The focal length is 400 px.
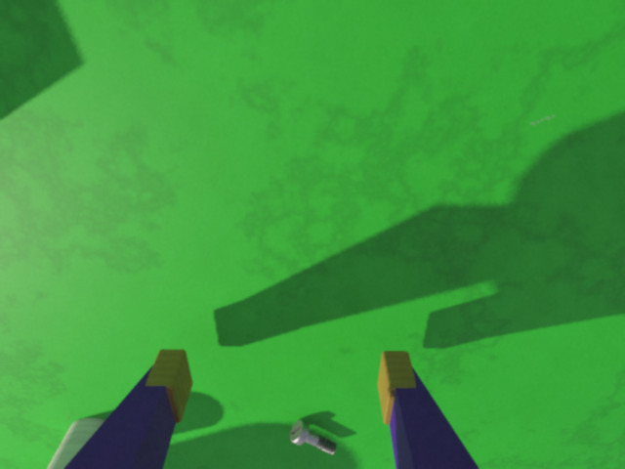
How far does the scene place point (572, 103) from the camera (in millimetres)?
105

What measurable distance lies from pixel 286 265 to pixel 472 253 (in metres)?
0.060

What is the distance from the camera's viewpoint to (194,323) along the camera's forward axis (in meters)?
0.147

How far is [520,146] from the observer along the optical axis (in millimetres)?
111

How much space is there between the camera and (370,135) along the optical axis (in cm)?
11.0

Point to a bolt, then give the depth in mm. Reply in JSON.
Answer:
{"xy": [312, 437], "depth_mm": 173}

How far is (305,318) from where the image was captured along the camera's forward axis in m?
0.145

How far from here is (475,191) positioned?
0.388 ft

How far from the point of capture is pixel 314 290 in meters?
0.138

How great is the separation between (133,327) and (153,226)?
4.7 cm

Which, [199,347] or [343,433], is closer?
[199,347]

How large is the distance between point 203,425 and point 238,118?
0.458 feet

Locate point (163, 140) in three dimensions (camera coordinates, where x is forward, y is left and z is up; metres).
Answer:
(0.111, 0.041, 0.026)

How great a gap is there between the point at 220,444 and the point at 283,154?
14.5 centimetres

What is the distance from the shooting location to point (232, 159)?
0.114 meters

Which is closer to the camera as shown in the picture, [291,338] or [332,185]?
[332,185]

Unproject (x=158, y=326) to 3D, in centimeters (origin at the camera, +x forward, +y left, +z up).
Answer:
(14.8, 5.7, -3.4)

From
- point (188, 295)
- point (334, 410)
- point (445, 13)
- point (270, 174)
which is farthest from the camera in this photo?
point (334, 410)
